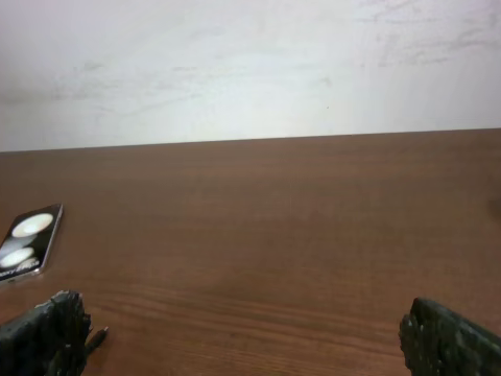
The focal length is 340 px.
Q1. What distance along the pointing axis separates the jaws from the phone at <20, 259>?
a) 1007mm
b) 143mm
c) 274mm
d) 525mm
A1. c

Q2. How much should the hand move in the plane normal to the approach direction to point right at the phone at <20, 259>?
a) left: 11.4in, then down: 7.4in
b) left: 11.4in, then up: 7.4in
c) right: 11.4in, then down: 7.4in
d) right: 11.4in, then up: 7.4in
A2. a

